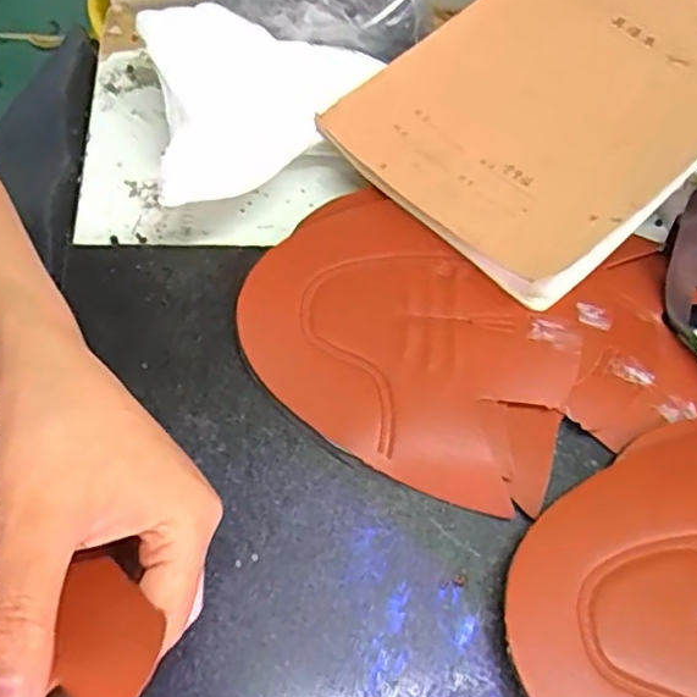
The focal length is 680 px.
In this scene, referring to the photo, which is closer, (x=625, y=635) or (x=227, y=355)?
(x=625, y=635)

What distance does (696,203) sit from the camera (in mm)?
411

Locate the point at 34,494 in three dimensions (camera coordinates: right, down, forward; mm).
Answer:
(-95, 44, 207)

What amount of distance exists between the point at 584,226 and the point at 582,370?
0.080 meters

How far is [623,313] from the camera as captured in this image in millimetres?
390

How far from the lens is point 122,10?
51.9 cm

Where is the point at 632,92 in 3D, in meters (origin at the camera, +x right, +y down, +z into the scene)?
(0.184, -0.166, 0.445)

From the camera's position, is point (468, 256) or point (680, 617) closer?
point (680, 617)

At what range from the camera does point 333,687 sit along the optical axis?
28.6cm

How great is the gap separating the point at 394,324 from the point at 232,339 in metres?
0.087

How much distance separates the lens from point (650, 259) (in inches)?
16.37

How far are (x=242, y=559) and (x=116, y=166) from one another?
269 mm

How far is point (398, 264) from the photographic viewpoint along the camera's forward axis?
38.6 cm

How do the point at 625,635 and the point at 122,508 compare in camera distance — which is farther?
the point at 625,635

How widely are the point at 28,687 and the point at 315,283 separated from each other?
0.796ft

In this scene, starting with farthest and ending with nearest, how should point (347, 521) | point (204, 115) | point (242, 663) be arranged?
point (204, 115), point (347, 521), point (242, 663)

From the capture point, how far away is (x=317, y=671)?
0.289 metres

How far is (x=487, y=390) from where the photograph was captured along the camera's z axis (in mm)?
350

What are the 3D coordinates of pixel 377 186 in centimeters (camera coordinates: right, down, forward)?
(1.8, -9.7, 41.2)

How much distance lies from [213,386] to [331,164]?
0.594 ft

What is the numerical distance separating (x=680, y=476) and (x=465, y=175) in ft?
0.665

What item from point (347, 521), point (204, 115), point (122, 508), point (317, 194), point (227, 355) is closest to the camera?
point (122, 508)

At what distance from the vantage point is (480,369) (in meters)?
0.355
